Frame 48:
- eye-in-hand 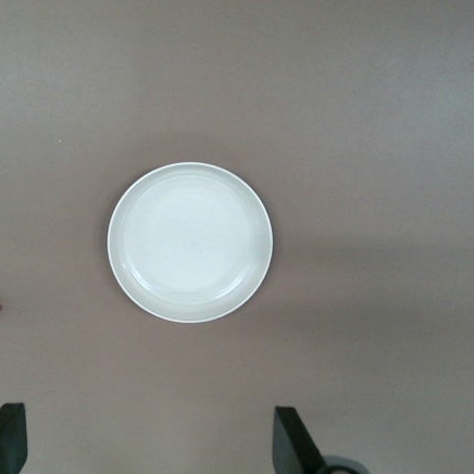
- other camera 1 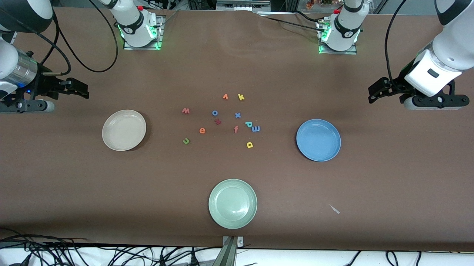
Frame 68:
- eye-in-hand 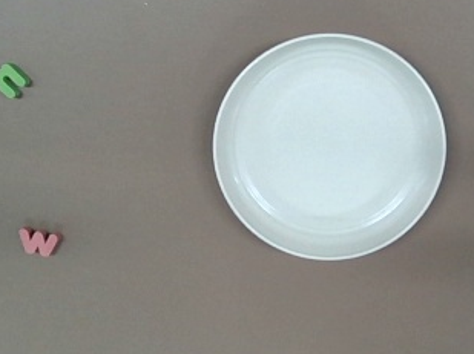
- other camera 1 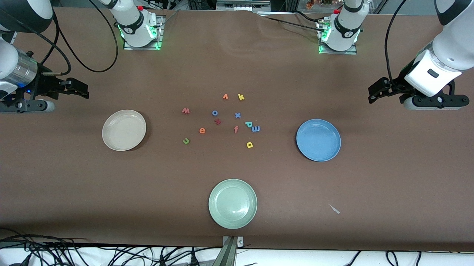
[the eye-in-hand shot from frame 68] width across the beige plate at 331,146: 20 cm.
